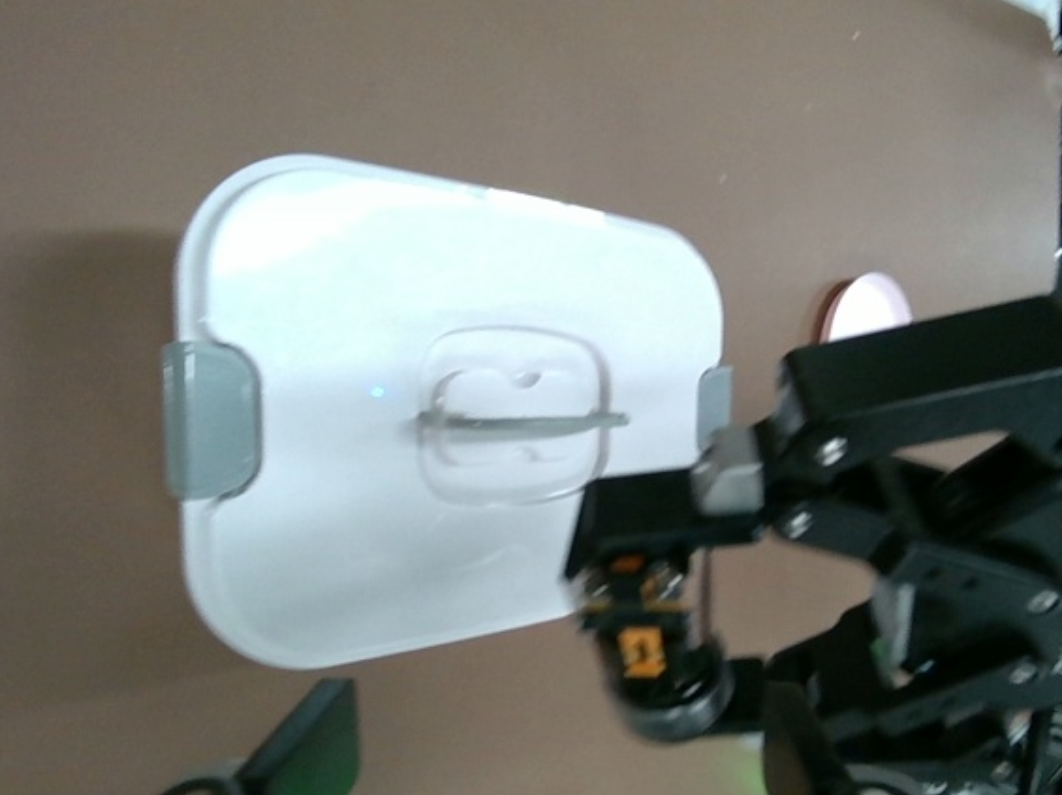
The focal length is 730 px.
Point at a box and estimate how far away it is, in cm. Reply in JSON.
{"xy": [373, 498], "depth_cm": 34.8}
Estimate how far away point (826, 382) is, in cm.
21.1
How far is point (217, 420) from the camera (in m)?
0.30
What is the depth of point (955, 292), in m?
1.00
